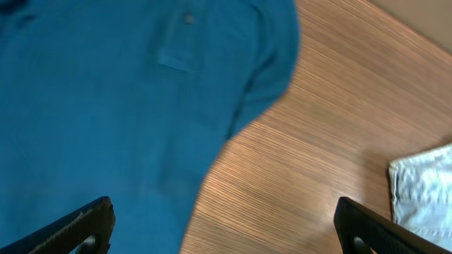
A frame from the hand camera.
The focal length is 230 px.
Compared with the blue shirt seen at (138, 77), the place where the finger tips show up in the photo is lower.
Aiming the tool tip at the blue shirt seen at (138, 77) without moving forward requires 8.9 cm left and 1.5 cm up.
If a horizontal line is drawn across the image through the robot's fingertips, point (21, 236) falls below it.
